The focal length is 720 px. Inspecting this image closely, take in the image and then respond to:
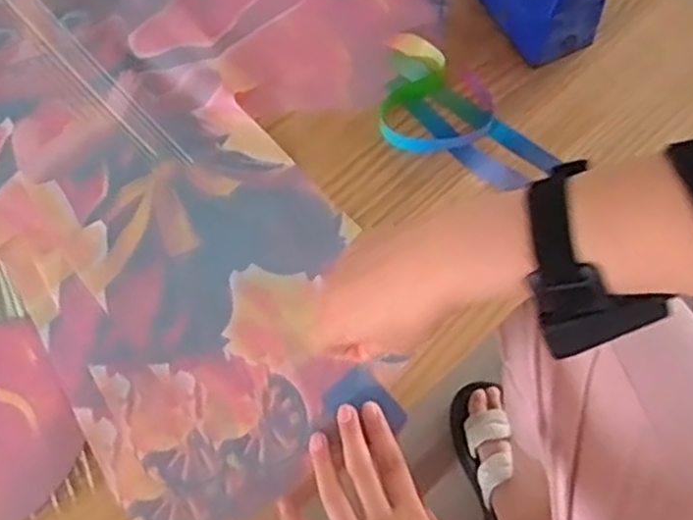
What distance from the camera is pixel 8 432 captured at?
1.781 feet

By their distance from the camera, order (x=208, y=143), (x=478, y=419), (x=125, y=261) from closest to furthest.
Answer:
1. (x=125, y=261)
2. (x=208, y=143)
3. (x=478, y=419)

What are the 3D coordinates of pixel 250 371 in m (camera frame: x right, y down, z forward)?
(-0.071, 0.083, 0.558)

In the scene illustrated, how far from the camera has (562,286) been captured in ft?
1.159

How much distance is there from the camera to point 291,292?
0.578 meters

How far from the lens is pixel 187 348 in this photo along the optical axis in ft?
1.836

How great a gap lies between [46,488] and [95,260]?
0.165 meters

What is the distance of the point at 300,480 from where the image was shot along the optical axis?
527 millimetres

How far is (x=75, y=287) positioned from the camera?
57.3 cm

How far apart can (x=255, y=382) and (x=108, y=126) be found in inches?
10.20

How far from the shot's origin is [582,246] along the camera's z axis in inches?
13.51

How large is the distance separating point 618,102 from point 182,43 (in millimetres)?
414

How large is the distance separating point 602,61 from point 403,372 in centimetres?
36.0

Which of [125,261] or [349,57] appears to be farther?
[349,57]

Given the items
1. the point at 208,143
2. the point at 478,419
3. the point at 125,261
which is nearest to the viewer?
the point at 125,261

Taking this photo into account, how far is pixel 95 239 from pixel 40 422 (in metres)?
0.139

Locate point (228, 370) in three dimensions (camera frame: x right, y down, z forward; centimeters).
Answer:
(-8.8, 8.2, 55.7)

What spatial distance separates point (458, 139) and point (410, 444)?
539 mm

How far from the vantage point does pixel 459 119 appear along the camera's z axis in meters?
0.642

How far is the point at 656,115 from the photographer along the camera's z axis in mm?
640

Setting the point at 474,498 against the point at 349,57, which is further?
the point at 474,498

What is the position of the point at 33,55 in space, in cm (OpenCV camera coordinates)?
(-28.3, -18.6, 65.5)
